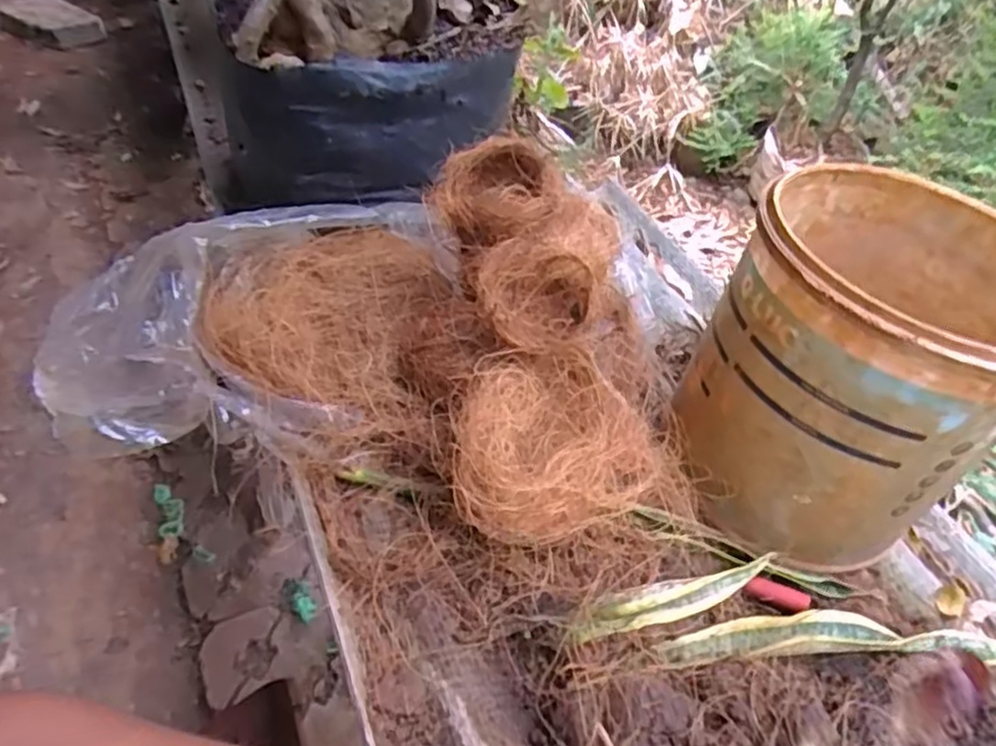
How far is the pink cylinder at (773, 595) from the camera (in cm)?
42.1
